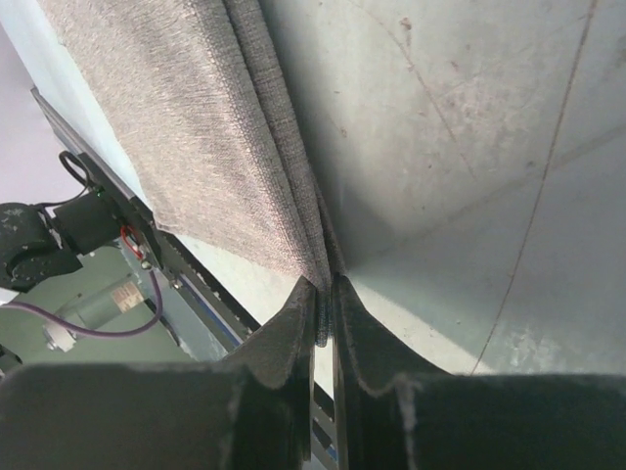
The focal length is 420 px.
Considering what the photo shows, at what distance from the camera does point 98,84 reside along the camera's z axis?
261 mm

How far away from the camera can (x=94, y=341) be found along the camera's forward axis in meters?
0.920

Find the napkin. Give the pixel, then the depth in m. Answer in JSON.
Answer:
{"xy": [195, 117], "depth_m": 0.158}

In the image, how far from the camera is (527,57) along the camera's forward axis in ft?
0.220

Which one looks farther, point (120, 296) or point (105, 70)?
point (120, 296)

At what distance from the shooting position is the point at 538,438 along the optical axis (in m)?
0.029

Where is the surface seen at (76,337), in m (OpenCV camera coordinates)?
(-0.485, 0.210, 0.880)

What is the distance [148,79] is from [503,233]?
0.533ft

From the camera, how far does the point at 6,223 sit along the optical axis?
44.2 centimetres

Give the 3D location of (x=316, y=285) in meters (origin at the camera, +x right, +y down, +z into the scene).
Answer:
(0.001, 0.016, 0.132)

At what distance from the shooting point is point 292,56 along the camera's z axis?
11.4 centimetres

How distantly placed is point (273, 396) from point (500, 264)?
0.072 m

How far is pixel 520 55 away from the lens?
0.222 ft

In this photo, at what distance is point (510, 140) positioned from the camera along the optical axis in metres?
0.077

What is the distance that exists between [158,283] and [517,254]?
580 mm

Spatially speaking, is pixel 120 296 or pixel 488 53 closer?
pixel 488 53

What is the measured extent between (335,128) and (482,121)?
0.152 feet

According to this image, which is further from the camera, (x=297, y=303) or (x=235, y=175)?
(x=235, y=175)
